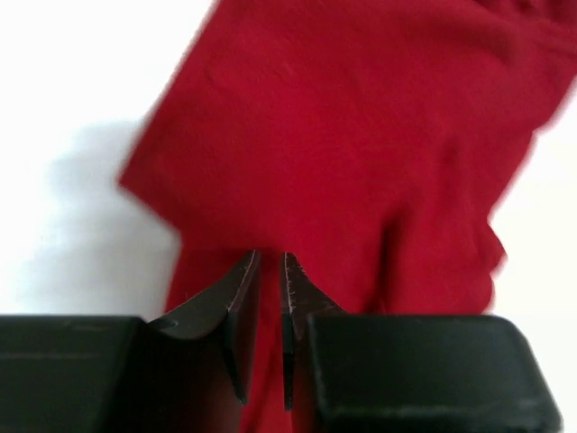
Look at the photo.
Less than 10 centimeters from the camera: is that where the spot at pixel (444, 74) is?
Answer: No.
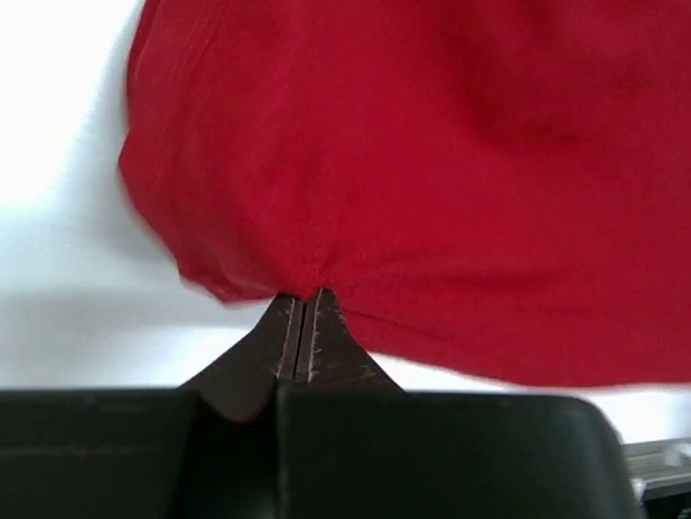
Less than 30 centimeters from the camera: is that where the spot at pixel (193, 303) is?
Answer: Yes.
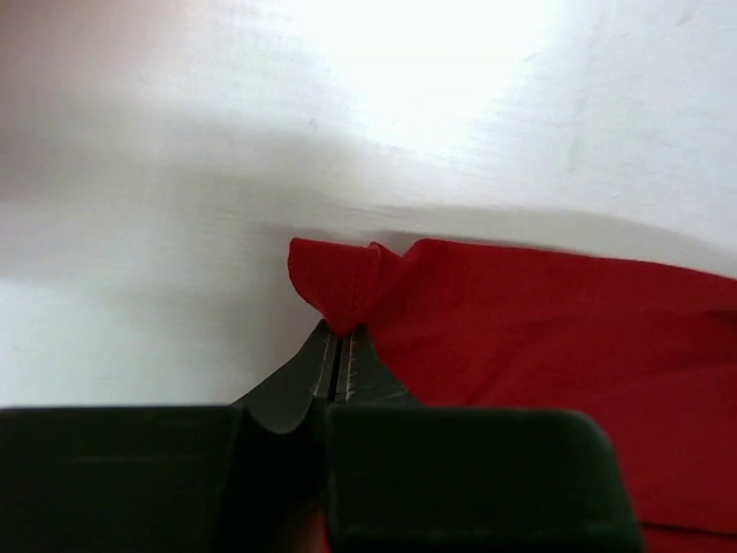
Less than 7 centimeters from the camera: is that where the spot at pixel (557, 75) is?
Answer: No.
